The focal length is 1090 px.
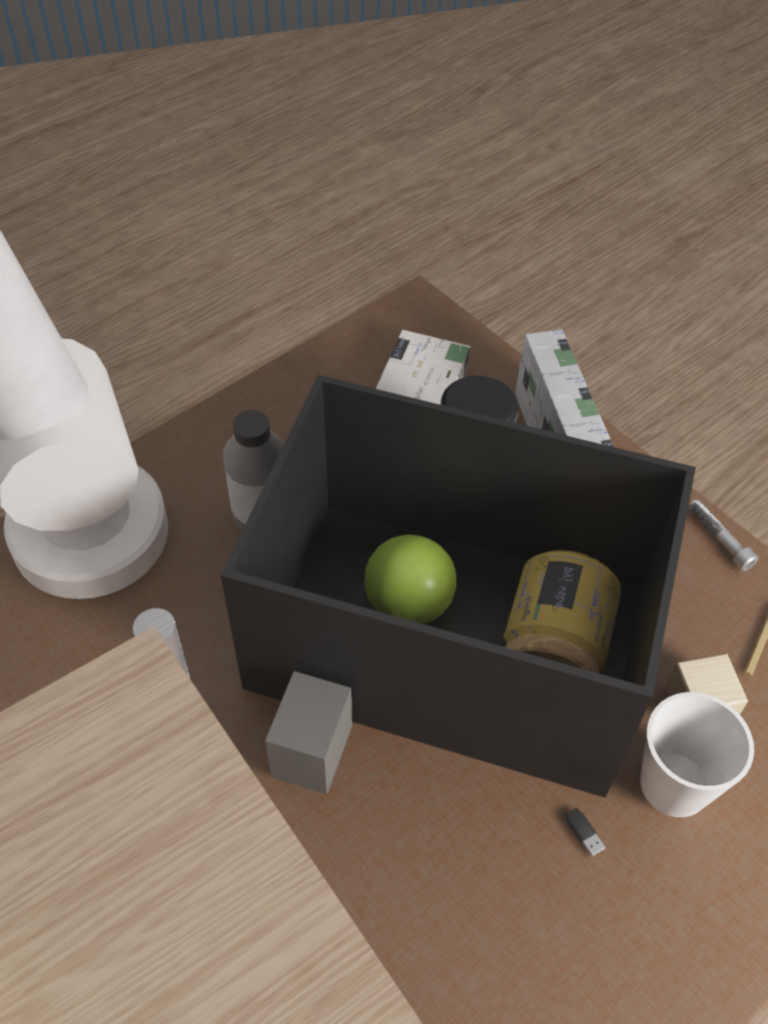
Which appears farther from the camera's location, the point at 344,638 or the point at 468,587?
the point at 468,587

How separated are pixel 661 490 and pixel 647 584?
0.097 metres

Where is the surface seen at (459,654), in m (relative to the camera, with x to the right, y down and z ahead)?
(0.051, 0.096, 0.738)

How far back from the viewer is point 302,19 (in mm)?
3034

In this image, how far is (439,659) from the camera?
751mm

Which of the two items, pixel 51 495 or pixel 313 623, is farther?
pixel 51 495

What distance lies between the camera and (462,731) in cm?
82.7

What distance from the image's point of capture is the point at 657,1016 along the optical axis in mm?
748

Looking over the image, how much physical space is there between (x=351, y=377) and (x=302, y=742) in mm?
431

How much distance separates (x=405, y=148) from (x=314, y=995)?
259.3 cm

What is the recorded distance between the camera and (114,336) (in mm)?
2331

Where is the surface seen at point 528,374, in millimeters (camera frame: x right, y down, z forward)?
(136, -130, 1031)

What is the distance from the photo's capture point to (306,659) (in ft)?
2.670

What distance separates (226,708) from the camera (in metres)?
0.881

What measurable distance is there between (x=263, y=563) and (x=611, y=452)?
27.7 cm

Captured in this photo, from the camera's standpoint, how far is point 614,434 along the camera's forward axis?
1059mm

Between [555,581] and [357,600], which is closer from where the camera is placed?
[555,581]
